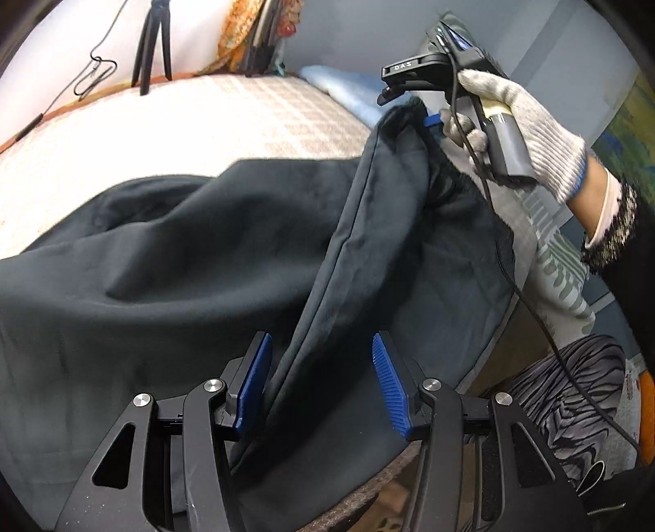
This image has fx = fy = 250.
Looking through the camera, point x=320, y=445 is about 103 millimetres away.
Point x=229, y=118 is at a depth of 245 millimetres.
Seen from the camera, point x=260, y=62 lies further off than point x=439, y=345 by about 188 millimetres.
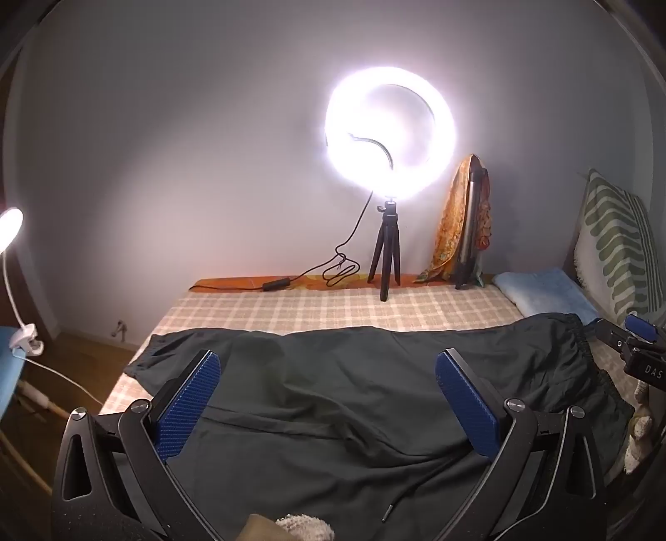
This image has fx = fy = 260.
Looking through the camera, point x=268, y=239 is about 601 millimetres away.
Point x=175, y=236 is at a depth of 599 millimetres.
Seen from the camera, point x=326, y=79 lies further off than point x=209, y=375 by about 333 millimetres.
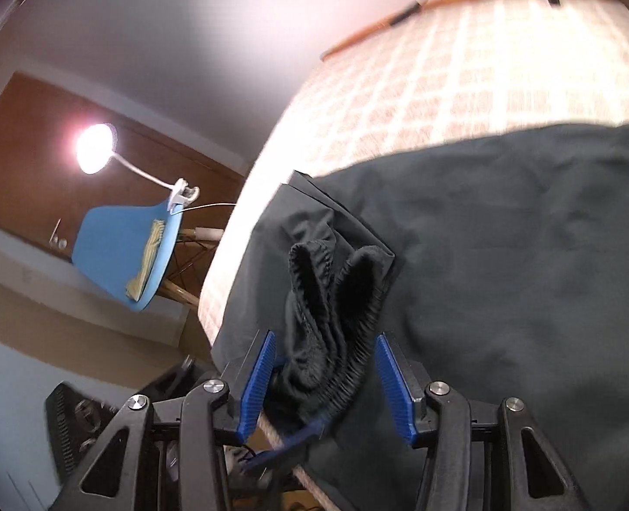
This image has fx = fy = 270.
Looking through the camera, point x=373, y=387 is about 134 millimetres away.
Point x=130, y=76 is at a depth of 854 millimetres.
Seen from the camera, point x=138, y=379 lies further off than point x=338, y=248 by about 828 millimetres.
